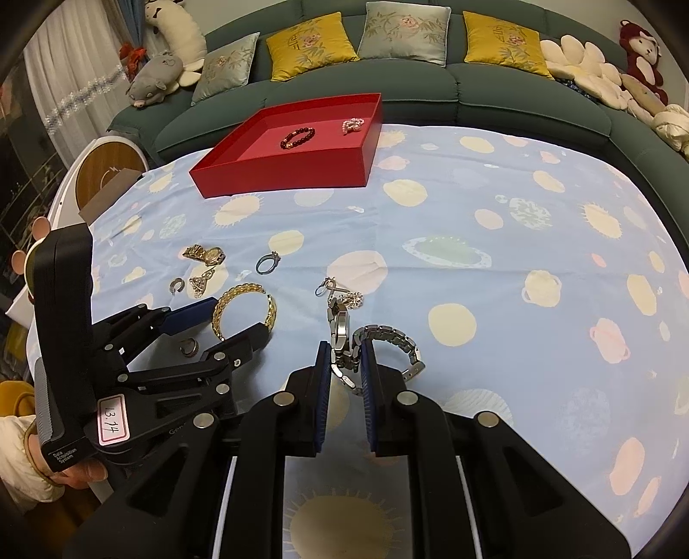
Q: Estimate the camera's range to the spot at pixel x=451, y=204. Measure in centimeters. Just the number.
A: 24.0
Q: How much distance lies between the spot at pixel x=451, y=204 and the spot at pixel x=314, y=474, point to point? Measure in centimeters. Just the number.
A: 25.3
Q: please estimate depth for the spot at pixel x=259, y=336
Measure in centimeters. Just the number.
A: 17.2
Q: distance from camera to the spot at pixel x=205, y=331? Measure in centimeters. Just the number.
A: 19.9
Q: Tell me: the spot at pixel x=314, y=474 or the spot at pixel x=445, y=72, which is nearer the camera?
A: spot at pixel x=314, y=474
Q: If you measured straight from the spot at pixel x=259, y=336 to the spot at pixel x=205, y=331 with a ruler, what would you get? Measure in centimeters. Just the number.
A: 6.6
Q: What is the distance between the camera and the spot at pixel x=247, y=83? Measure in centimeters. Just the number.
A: 101.3
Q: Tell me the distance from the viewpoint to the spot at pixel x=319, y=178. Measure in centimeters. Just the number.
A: 27.9
